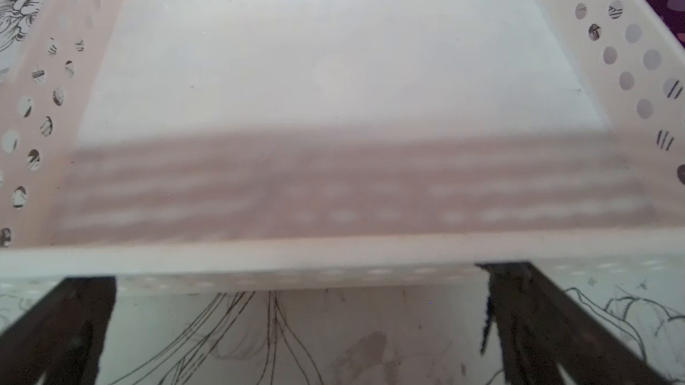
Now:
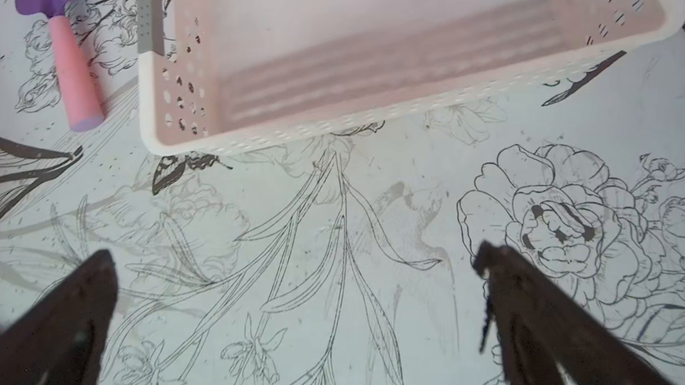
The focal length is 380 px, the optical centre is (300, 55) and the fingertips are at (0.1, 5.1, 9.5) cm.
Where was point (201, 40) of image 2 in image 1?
[76, 72]
